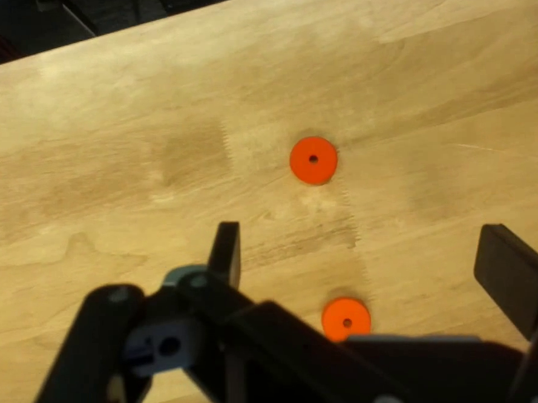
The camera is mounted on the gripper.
1. Which way, left or right, should the wooden board at pixel (75, 158) be dragged across the image to reach the orange disc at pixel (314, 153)?
Right.
2. So the gripper opens to 0.02 meters. Is the orange disc narrow enough for it? Answer yes or no.
No.
